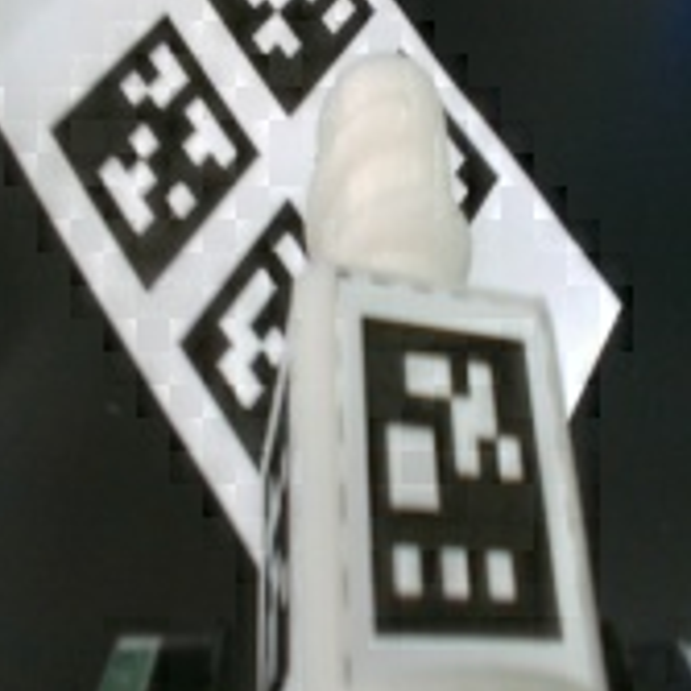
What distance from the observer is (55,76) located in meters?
0.226

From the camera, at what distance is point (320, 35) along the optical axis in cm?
25.0

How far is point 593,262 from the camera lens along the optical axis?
237 millimetres

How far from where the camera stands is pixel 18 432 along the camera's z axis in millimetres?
190

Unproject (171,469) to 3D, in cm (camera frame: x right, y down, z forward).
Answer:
(-5.0, 2.0, 19.3)

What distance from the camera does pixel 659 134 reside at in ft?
0.857

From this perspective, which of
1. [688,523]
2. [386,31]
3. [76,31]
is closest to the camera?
[688,523]

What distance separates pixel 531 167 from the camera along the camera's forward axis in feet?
0.807

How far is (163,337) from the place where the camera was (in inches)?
8.04

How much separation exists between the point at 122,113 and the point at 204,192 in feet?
0.107

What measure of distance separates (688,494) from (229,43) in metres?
0.183

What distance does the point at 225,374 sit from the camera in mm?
203

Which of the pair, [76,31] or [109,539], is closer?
[109,539]

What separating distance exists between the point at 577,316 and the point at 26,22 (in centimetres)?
20.0

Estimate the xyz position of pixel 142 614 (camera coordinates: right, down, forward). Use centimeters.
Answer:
(-5.5, 4.1, 18.0)

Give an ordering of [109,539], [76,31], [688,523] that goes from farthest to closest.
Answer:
1. [76,31]
2. [688,523]
3. [109,539]

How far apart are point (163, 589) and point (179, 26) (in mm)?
118

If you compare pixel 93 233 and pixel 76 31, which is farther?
pixel 76 31

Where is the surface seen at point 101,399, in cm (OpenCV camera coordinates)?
(-7.2, 0.9, 19.6)

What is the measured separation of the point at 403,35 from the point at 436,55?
0.54 inches

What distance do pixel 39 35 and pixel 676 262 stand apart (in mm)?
234

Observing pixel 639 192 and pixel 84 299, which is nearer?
pixel 84 299

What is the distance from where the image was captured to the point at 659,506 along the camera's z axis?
8.32 inches
